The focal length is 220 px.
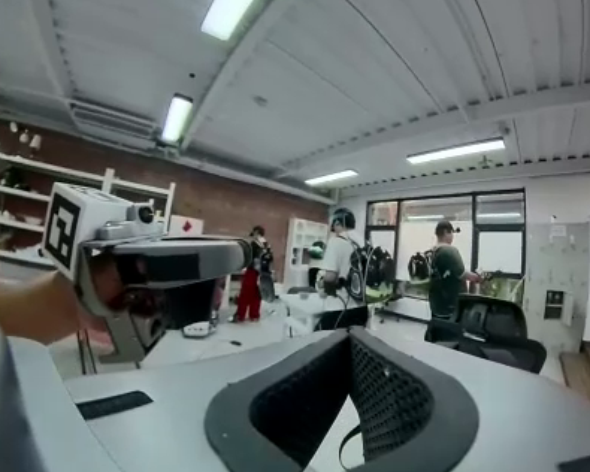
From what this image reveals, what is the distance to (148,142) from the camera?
3.723m

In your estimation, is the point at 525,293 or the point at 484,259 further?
the point at 484,259

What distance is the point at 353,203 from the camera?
5.739 metres

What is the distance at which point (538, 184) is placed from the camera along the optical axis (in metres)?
2.304

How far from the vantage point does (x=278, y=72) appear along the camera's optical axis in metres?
2.027

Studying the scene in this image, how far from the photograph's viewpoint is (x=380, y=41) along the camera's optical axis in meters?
1.368

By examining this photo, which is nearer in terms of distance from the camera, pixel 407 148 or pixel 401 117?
pixel 401 117

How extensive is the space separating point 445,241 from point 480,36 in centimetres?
203.2

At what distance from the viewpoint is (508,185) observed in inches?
110.57

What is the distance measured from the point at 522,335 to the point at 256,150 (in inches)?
177.47

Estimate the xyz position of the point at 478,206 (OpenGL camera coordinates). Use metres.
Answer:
(3.464, 0.530, -3.364)

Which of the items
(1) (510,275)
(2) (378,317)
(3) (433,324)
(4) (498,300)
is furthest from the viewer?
(2) (378,317)

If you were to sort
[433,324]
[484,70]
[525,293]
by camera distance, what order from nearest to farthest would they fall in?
[433,324] → [484,70] → [525,293]

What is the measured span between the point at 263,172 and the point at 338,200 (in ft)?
6.902

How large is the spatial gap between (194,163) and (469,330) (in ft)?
16.198

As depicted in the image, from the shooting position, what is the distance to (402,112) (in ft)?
7.388

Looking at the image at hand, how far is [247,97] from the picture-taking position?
2.555 m

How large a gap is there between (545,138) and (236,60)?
151.28 inches

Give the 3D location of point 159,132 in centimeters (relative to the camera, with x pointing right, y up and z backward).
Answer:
(-242.4, 172.7, -356.0)

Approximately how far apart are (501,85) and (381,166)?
2842mm

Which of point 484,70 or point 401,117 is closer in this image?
point 484,70

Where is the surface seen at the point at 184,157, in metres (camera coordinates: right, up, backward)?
(-2.201, 1.480, -4.211)

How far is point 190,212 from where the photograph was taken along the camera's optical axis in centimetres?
463.9
